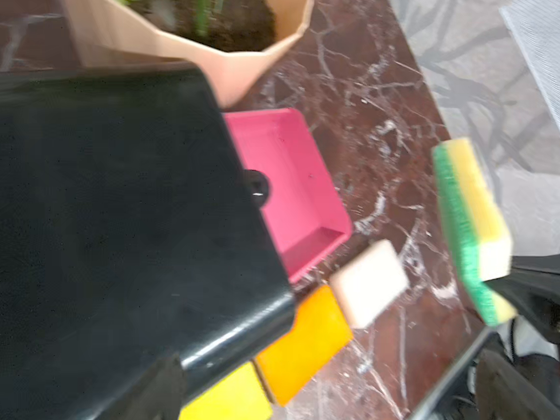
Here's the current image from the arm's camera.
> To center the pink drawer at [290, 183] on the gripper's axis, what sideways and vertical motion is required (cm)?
left 4.7 cm, down 11.0 cm
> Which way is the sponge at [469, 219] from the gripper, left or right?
right
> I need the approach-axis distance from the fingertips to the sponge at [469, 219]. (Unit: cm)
8.3 cm
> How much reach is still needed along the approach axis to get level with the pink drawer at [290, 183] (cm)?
32.4 cm
